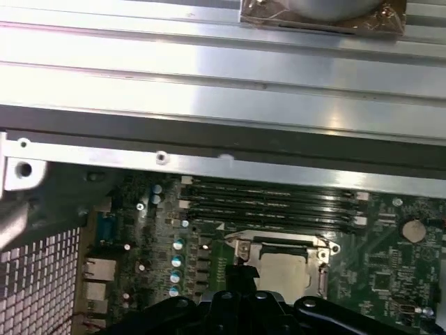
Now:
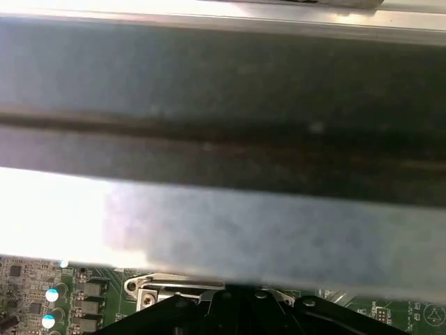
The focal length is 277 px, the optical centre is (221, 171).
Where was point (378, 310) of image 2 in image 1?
[393, 251]
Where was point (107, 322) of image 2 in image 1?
[213, 263]
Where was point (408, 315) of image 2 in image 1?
[412, 254]
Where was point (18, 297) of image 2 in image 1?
[149, 248]
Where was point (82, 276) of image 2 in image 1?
[194, 233]
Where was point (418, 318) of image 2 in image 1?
[418, 256]
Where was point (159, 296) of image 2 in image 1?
[252, 246]
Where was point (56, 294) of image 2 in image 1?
[180, 245]
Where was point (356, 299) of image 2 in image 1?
[379, 245]
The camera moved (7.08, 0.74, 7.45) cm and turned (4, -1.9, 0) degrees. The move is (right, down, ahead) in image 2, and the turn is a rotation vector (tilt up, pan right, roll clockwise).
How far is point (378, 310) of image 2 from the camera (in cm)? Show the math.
Same point in image 1: (393, 251)
Lens distortion: small
Without the rotation = (393, 251) rotated by (-4, 1.9, 0) degrees = (410, 274)
Shift in y = 274 - 310 = -36 px
Pixels from centre = 274 - 171 = 103 px
Depth = (focal length * move down - pixels from centre * move ahead) / shift = (277 * 0.74 - 103 * 7.45) / (-36) = (204.98 - 767.35) / (-36) = -562.37 / (-36) = 15.6 cm
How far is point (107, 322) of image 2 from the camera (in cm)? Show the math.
Same point in image 1: (213, 263)
Lens distortion: small
Without the rotation = (213, 263) rotated by (-4, 1.9, 0) degrees = (222, 285)
Shift in x = 222 - 107 = 115 px
Pixels from centre = 222 - 221 = 1 px
Depth = (focal length * move right - pixels from centre * move ahead) / shift = (277 * 7.08 - 1 * 7.45) / 115 = (1961.16 - 7.45) / 115 = 1953.71 / 115 = 17.0 cm
